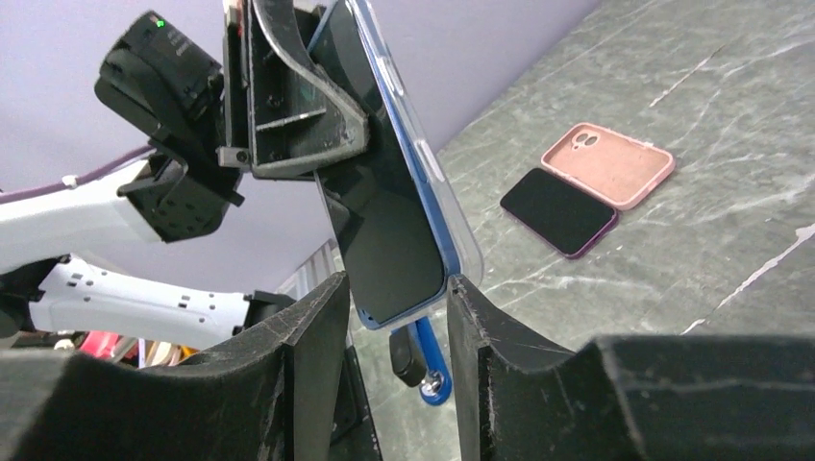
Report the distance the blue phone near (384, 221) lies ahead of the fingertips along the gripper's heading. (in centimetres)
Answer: Around 3.6 cm to go.
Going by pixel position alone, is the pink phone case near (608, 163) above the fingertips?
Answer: Yes.
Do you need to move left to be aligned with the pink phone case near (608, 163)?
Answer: No
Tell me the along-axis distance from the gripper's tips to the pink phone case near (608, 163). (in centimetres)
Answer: Close to 28.0 cm.
